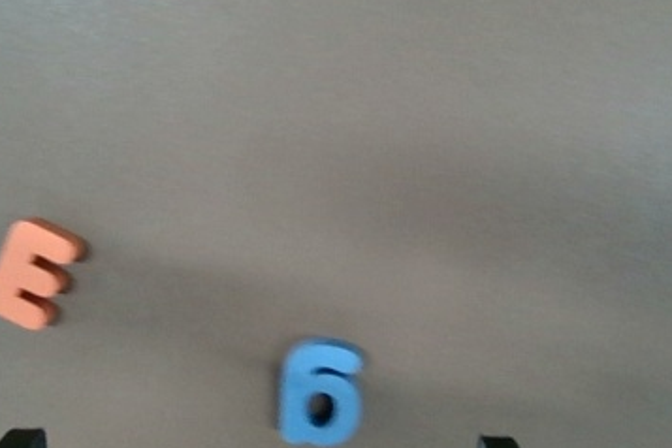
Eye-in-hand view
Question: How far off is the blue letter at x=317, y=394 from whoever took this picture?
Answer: 231 millimeters

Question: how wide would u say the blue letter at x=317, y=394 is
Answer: 24 millimeters

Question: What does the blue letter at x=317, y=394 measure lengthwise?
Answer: 34 millimeters

